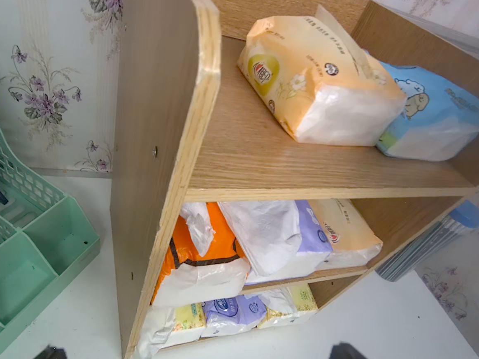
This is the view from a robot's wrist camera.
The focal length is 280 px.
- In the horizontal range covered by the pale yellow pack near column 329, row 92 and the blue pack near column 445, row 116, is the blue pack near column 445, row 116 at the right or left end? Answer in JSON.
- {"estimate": "right"}
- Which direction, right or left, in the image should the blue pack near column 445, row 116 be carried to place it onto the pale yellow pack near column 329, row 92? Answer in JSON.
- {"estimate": "left"}
